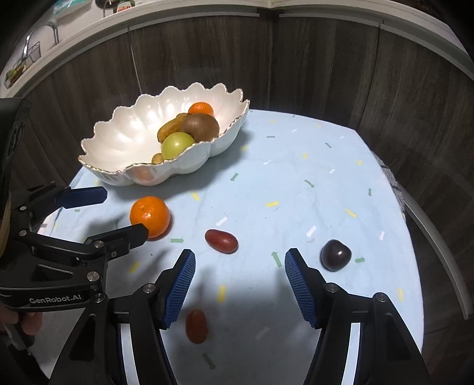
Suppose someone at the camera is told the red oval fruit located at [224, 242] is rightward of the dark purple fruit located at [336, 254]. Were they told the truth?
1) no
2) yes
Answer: 1)
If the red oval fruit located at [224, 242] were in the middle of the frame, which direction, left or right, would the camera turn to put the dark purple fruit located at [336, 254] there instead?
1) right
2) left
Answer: 1)
